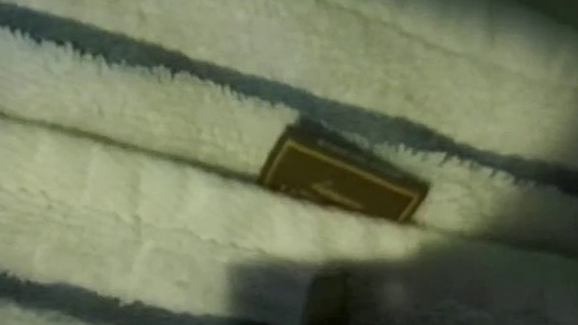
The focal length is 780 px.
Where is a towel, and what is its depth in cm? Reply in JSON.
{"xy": [30, 41], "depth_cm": 15.8}
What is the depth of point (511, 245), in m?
0.17
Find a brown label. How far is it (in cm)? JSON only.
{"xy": [318, 169], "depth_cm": 15.9}
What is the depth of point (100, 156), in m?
0.16
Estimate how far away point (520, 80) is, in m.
0.16
